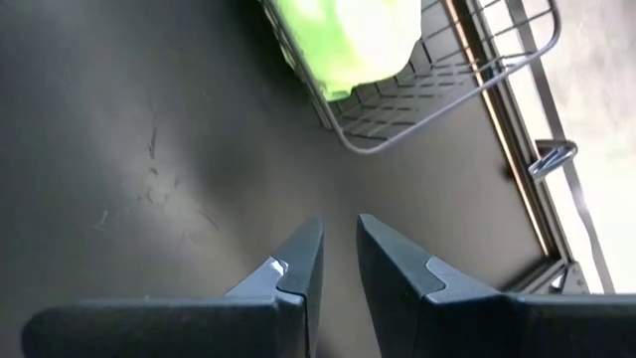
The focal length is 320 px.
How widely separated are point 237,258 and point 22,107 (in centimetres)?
22.8

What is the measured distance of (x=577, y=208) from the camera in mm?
1635

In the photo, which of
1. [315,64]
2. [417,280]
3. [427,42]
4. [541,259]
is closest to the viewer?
[417,280]

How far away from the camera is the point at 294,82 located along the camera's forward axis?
0.334 m

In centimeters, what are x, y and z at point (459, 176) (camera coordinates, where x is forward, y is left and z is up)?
(39.9, -17.8, 0.1)

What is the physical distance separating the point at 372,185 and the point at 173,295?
0.236 m

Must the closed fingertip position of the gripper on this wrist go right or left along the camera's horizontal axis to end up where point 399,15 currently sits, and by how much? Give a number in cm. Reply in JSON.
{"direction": "right", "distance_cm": 6.3}

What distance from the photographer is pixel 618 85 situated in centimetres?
166.5

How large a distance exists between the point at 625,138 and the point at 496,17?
1.949m

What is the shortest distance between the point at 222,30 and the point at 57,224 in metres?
0.233

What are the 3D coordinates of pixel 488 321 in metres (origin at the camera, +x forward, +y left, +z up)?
(0.039, -0.021, -0.018)

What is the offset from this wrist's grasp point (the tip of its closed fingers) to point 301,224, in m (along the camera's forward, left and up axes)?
(0.238, 0.026, -0.032)

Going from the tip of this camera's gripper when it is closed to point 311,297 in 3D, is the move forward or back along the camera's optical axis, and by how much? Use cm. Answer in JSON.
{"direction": "back", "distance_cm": 3.8}

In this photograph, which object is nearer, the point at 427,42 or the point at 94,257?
the point at 94,257

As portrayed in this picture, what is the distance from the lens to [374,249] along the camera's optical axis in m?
0.083

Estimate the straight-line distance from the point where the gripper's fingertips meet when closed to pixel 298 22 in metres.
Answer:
0.185

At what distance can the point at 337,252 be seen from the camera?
36.0 cm

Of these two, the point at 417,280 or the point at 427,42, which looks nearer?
the point at 417,280

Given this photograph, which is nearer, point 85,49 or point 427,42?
point 85,49

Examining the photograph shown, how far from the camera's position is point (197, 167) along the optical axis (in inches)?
12.37

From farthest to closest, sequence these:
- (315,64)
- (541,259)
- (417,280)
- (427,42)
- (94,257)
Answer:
(541,259)
(427,42)
(94,257)
(315,64)
(417,280)

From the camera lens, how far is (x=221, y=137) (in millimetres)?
319

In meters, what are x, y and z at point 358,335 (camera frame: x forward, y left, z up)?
(0.373, -0.049, -0.183)

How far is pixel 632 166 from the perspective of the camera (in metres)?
1.729

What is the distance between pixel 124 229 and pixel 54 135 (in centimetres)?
10.1

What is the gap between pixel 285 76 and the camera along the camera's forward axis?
331 millimetres

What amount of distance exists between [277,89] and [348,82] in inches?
3.40
